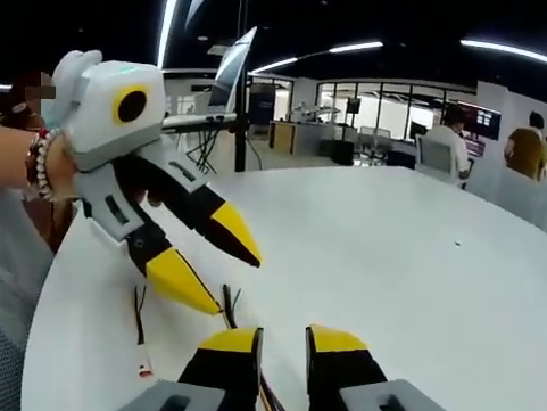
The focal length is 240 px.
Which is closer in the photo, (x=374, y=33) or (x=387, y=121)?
(x=374, y=33)

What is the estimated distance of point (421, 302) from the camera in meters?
0.206

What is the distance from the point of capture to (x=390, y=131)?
4.919 m

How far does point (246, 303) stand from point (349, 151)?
4.807 metres

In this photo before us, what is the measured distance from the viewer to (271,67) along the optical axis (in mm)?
5425

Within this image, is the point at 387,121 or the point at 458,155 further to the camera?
the point at 387,121

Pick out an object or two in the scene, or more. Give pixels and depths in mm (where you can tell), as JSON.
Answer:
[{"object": "table", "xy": [417, 276], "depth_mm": 250}, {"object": "spare cable", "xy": [142, 337]}]

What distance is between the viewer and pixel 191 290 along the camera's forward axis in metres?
0.126

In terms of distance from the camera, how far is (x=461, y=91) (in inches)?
148.23

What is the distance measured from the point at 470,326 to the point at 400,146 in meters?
4.833

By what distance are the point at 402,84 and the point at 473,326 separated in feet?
20.346

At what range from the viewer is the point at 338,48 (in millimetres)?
4020

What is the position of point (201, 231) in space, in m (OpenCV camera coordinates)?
(-0.052, 0.019, 0.170)

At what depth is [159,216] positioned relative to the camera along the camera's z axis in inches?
14.43

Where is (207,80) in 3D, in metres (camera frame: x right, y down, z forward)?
(-1.710, -3.275, 5.493)

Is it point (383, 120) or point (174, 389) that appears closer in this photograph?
point (174, 389)

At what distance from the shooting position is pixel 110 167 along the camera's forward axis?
14.4cm

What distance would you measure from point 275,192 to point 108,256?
346 mm
